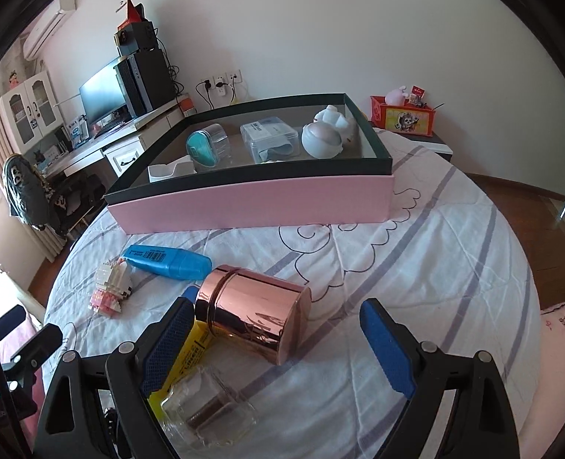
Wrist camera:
Compute the depth of the spot at pixel (153, 93) in camera coordinates.
a: 1519 millimetres
b: 930 millimetres
b: 930 millimetres
please estimate depth for the pink box near (257, 205)
a: 311 millimetres
b: 108 millimetres
c: 183 millimetres
c: 183 millimetres
Estimate the distance from the camera to the spot at pixel (328, 413).
a: 89 millimetres
b: 369 millimetres
c: 43 millimetres
d: 181 millimetres
a: 89 millimetres
